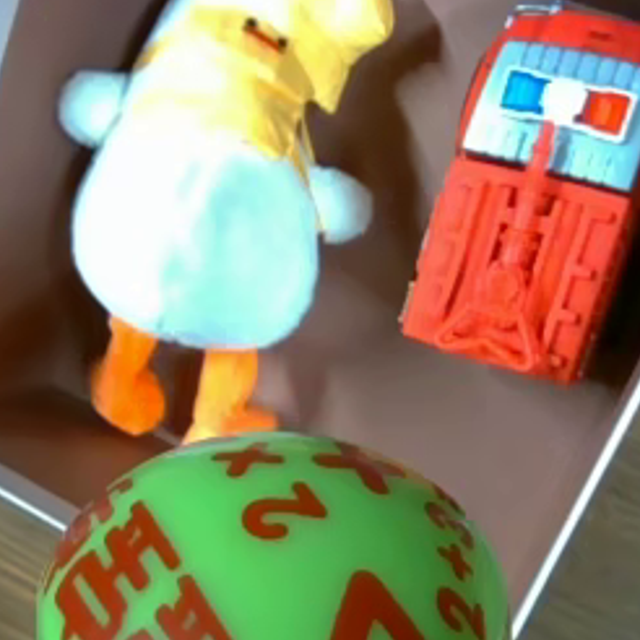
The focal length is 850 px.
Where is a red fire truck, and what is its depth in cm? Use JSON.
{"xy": [578, 115], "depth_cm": 19.3}
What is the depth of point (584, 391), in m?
0.267
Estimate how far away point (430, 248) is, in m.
0.212
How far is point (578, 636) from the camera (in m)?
0.278
